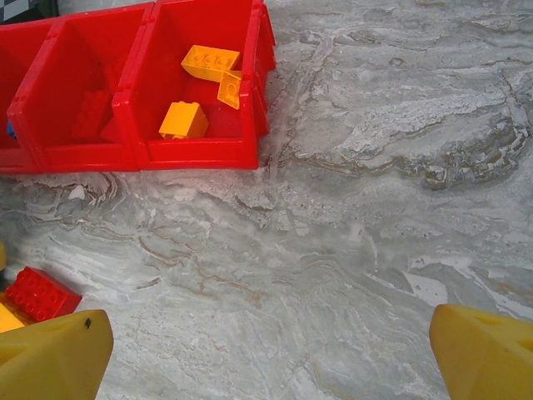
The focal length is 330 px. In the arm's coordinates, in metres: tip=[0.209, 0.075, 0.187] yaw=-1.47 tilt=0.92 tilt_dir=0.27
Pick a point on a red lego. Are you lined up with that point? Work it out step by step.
Red lego: pixel (36, 292)
Spot straight below the gripper: (322, 346)
Offset right in the picture ≈ -0.255 m
Offset up in the picture ≈ 0.050 m
Picture right, in the arm's axes = (cos(yaw), sin(yaw)) = (cos(-1.47), sin(-1.47)) = (0.101, -0.995)
Picture up, in the arm's axes = (-sin(yaw), cos(yaw)) = (0.995, 0.101)
Move = offset right × picture right + offset up × picture up = -0.255 × (0.101, -0.995) + 0.050 × (0.995, 0.101) = (0.024, 0.259) m
New position = tip + move = (0.209, 0.075) + (0.024, 0.259) = (0.233, 0.334) m
Distance to move = √(0.024² + 0.259²) = 0.260 m
Lined up (within 0.02 m)? 0.260 ≥ 0.02, so no
